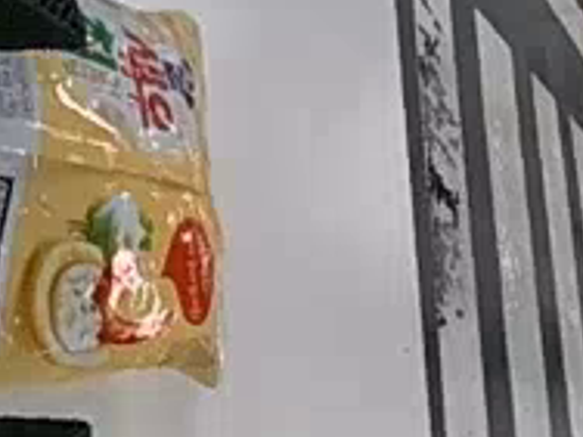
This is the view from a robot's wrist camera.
- depth to pixel (308, 230) (m): 0.49
- distance between pixel (379, 392) and pixel (525, 26) (m): 4.13
- pixel (358, 29) camera distance (m): 0.61
- depth reading for pixel (578, 432) (m): 3.71
- pixel (525, 26) vs pixel (482, 125) nearer camera: pixel (482, 125)
- Euclidean distance pixel (445, 1) to pixel (358, 29) (m): 2.61
